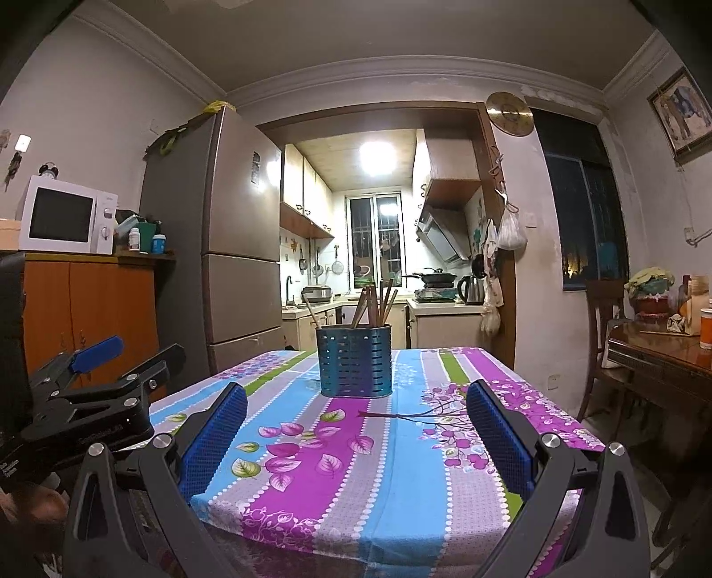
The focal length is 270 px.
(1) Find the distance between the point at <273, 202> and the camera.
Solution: 138 cm
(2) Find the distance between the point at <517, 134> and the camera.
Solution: 129 cm
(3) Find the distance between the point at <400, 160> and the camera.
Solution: 274 cm
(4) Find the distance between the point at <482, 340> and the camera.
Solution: 168 cm
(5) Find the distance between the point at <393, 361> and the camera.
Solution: 77 cm
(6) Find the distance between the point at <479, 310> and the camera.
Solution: 166 cm
